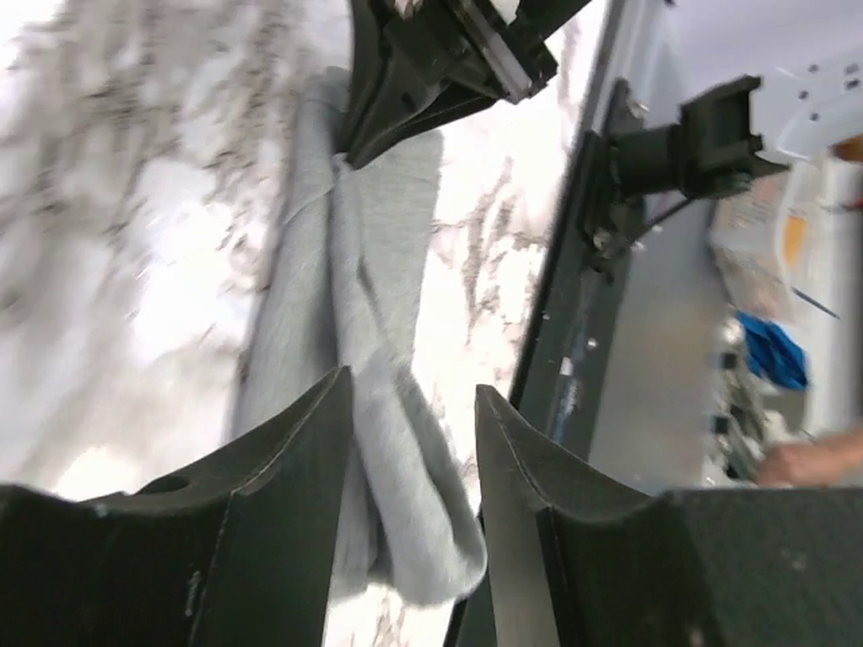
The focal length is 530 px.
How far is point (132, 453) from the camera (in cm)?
19.7
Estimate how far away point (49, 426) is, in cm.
17.7
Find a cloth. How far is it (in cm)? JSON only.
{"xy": [343, 299], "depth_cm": 24.4}
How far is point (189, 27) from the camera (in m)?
0.21
